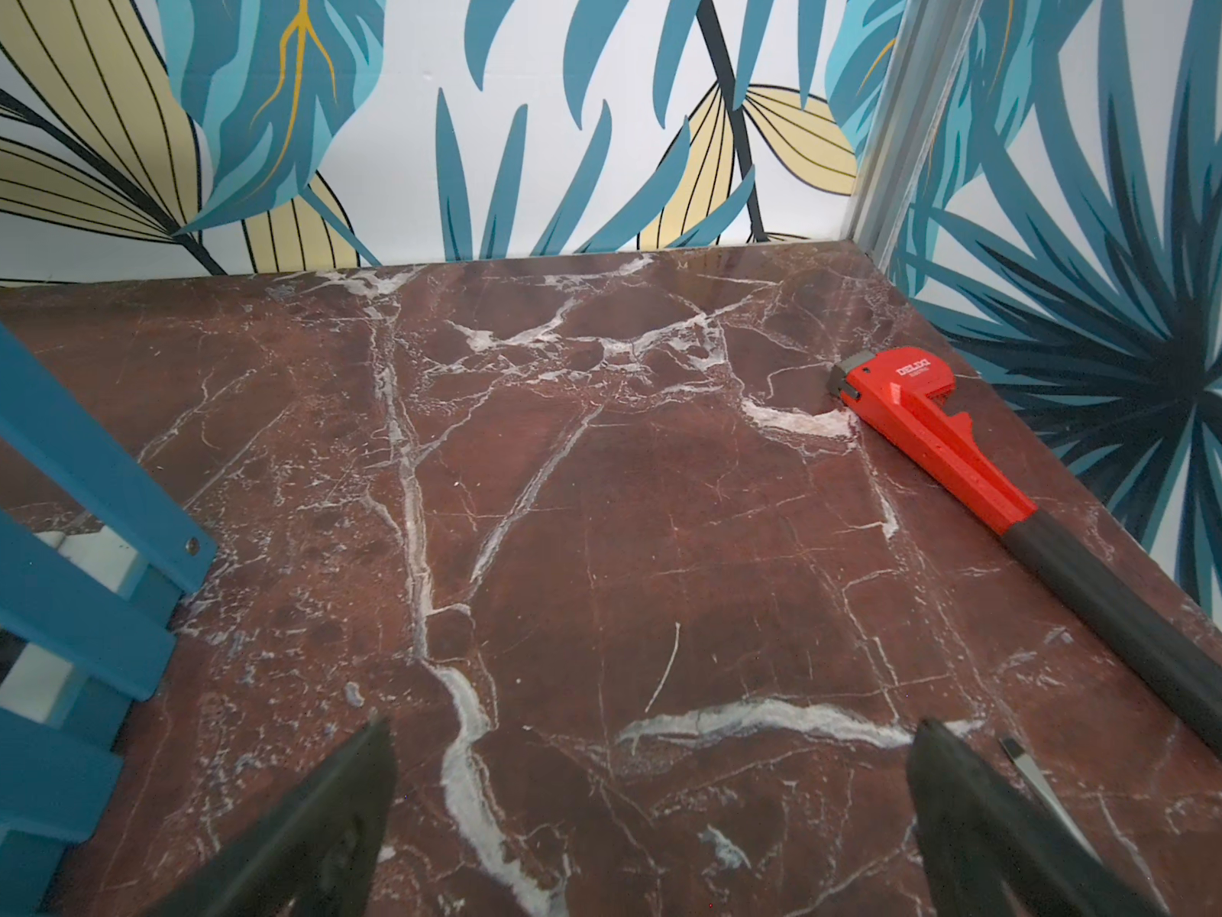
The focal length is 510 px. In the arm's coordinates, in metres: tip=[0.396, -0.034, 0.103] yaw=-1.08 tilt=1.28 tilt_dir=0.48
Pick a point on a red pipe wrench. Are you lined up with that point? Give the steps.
Red pipe wrench: at (929, 422)
Spot straight below the gripper: (639, 861)
Offset right in the image ≈ 0.146 m
Offset up in the image ≈ 0.174 m
Image right, in the arm's axes = (cos(yaw), sin(yaw)) = (cos(-1.08), sin(-1.08)) = (0.471, -0.882)
Image up, in the arm's axes = (-sin(yaw), cos(yaw)) = (0.882, 0.471)
Move = offset right · image right + offset up · image up = 0.146 · (0.471, -0.882) + 0.174 · (0.882, 0.471) = (0.222, -0.047) m
New position = tip + move = (0.396, -0.034) + (0.222, -0.047) = (0.618, -0.081) m
Distance to move = √(0.222² + (-0.047)²) = 0.227 m
Lined up (within 0.02 m)? 0.227 ≥ 0.02, so no
